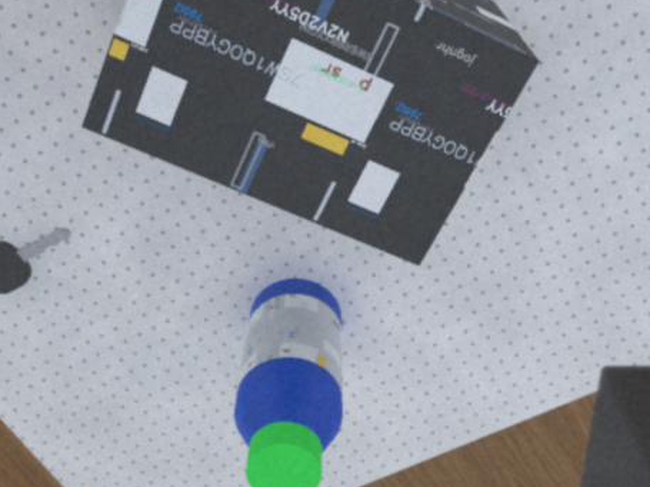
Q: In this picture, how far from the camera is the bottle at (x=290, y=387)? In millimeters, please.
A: About 347 mm
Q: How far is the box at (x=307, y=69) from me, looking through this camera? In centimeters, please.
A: About 27.6 cm
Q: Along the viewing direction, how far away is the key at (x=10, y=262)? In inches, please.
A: About 16.3 in
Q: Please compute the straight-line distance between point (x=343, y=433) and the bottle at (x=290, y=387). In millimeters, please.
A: About 129 mm
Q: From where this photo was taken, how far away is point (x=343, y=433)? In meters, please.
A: About 0.466 m
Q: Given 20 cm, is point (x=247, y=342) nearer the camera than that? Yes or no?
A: No
